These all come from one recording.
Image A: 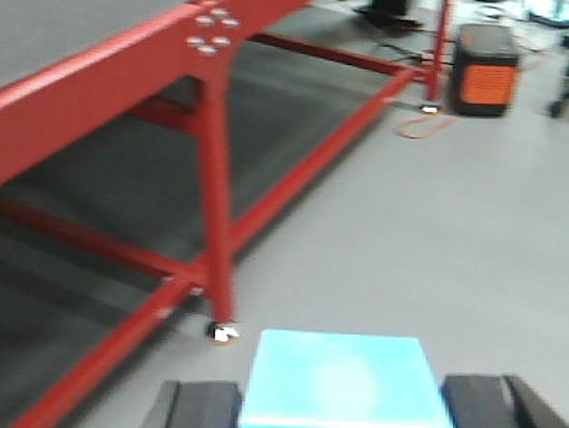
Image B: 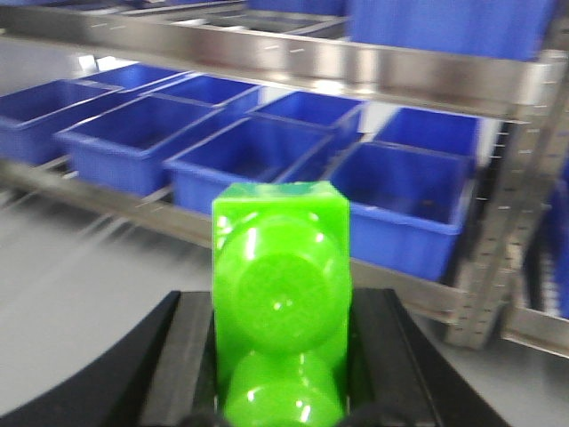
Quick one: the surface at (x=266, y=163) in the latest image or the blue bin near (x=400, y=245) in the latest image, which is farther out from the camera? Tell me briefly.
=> The surface at (x=266, y=163) in the latest image sits farther back.
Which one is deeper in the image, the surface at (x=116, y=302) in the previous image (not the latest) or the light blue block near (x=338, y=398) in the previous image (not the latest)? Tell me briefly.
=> The surface at (x=116, y=302) in the previous image (not the latest) lies farther out.
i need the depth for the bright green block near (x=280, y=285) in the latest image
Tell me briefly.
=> The camera is 0.3 feet from the bright green block near (x=280, y=285) in the latest image.
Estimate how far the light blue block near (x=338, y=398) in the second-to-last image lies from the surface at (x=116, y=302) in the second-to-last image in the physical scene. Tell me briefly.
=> approx 5.5 feet
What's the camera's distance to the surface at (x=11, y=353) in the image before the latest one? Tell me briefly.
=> 5.2 feet.
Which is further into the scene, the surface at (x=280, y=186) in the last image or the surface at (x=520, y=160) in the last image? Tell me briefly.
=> The surface at (x=520, y=160) in the last image is the farther one.
